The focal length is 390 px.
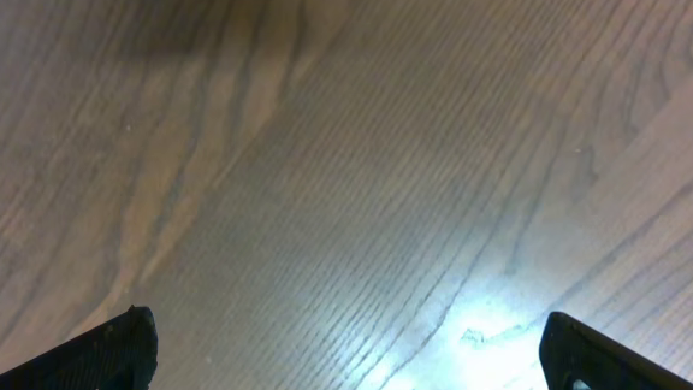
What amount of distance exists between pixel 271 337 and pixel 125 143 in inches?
5.83

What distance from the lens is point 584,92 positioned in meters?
0.233

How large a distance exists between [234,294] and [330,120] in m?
0.123

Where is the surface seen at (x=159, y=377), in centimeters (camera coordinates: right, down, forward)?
(-12.2, 11.9, 25.1)

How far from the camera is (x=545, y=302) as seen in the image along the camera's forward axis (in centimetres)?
25.1

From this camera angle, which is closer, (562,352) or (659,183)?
(562,352)

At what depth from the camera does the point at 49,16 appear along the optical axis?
0.718ft

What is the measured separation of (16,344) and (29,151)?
125mm

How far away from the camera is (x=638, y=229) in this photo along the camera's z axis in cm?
24.6

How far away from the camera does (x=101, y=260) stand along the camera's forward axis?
240 millimetres

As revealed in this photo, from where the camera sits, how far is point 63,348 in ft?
0.231

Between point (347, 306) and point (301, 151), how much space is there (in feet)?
0.334

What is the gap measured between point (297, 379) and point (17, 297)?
18.3 cm

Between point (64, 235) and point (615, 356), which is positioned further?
point (64, 235)

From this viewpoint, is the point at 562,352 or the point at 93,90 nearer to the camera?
the point at 562,352

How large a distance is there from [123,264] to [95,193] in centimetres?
4.6

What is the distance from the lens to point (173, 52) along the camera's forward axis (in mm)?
223

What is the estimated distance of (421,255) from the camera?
0.244 m

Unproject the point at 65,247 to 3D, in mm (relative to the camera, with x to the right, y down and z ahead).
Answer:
(-172, 32, 238)

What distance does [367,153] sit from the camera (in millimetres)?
234

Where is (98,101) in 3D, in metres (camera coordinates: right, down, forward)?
(-0.144, -0.054, 0.226)
